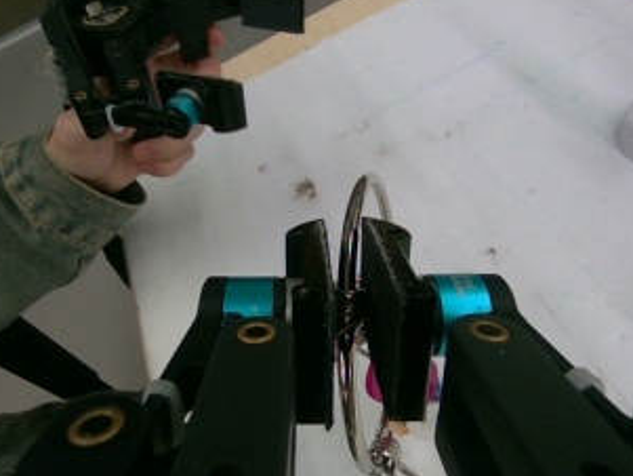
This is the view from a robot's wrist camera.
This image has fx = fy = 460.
What's the camera's distance to the surface at (x=152, y=43) (cm)? Format: JSON
Answer: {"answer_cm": 24.1}
depth from camera for the surface at (x=327, y=365)
I need it in cm. Format: JSON
Answer: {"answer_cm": 8.0}
Determine whether the surface at (x=110, y=167) is positioned farther from the camera than the surface at (x=310, y=401). Format: JSON
Answer: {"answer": true}
What's farther from the viewpoint: the surface at (x=38, y=283) or the surface at (x=123, y=72)? Format: JSON
Answer: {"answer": "surface at (x=38, y=283)"}
How far off is the surface at (x=261, y=236) from whoever took this picture (cm)? Format: JSON
Answer: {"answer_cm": 37.7}
How long would a straight line from the surface at (x=310, y=401) to the surface at (x=110, y=167) be (cm)? Format: JSON
Answer: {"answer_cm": 25.6}
